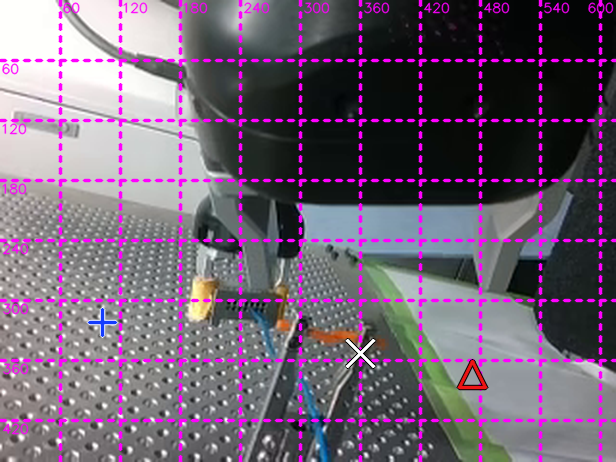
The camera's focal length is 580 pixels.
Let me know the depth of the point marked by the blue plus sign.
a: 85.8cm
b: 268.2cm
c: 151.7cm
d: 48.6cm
d
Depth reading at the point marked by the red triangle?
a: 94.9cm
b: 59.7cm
b
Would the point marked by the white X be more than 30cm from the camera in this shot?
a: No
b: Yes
a
